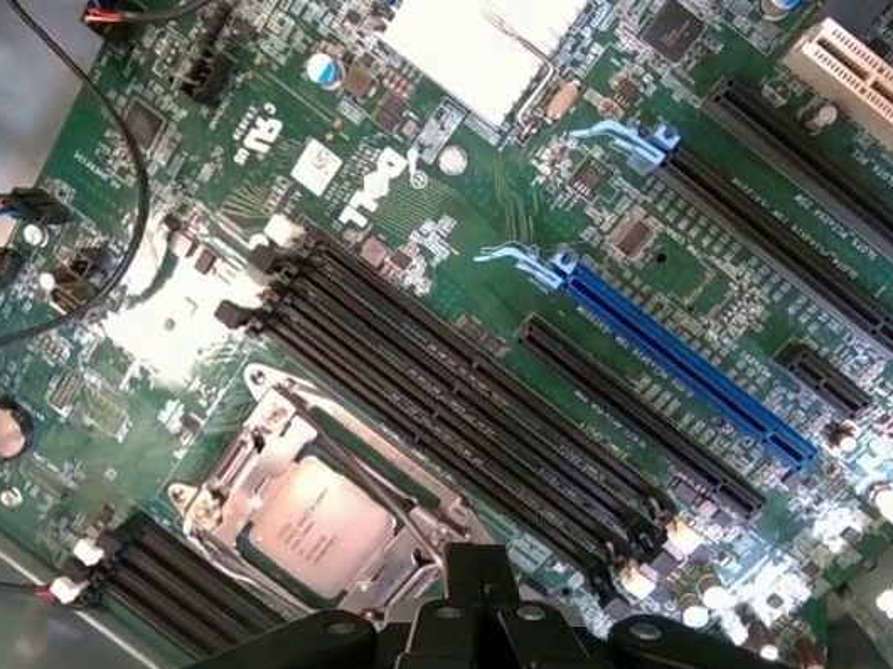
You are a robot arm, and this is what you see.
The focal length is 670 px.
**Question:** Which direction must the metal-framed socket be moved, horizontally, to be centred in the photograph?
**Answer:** right

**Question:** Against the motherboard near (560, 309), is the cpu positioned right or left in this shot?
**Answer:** left

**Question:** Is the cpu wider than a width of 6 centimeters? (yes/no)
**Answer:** no

